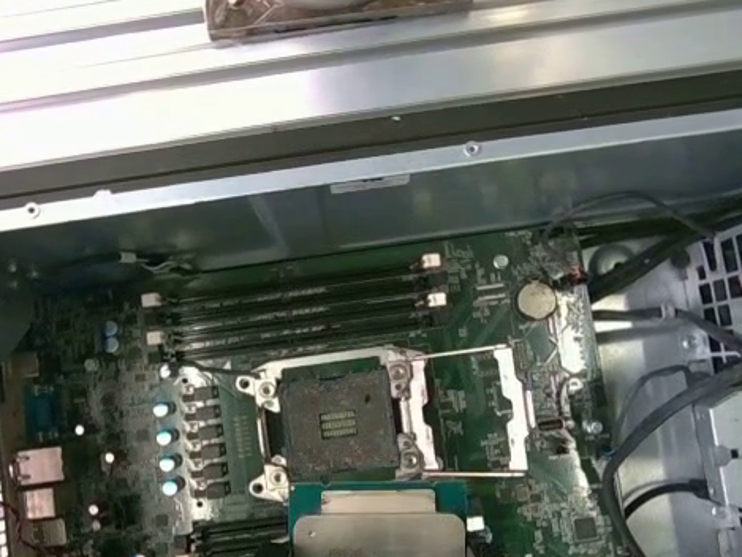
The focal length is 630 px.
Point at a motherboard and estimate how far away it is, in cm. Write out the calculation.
Location: (179, 396)
Edges: (11, 474), (605, 422)
Apparent size = √((605 − 11)² + (474 − 422)²) = 596 px
True size ≈ 30.4 cm
Distance from the camera = focal length × true size ÷ apparent size = 630 × 30.4 ÷ 596 = 32.1 cm
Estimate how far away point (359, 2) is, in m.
0.364
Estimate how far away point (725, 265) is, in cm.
31.6
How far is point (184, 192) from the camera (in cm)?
19.4
